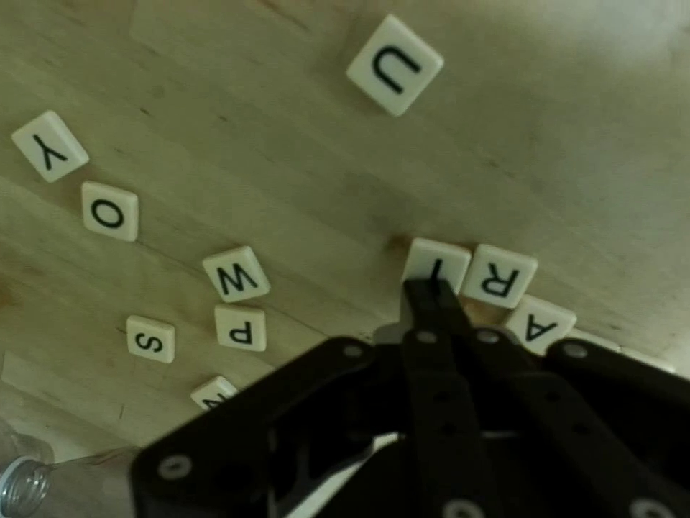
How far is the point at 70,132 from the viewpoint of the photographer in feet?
0.546

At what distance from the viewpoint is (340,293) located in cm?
18.4

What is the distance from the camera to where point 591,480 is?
7.5 centimetres

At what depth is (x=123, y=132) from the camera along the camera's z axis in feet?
0.540

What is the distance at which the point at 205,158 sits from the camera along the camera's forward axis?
164 millimetres

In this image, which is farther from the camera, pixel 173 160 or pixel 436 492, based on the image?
pixel 173 160

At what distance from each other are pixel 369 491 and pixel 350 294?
0.104 meters

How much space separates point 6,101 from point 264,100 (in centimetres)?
8.6

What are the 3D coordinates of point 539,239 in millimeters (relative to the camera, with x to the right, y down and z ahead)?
(58, -6, 161)

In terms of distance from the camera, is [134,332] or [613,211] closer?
[613,211]

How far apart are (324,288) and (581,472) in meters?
0.117

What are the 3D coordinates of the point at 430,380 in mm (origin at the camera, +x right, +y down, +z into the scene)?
(16, 24, 102)

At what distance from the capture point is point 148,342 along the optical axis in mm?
209

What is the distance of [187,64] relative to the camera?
14.9 centimetres

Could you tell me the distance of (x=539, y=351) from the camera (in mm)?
178

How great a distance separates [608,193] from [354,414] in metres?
0.093

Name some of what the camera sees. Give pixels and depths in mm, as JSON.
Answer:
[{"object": "tile", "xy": [540, 324], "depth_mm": 173}]

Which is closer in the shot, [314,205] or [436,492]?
[436,492]
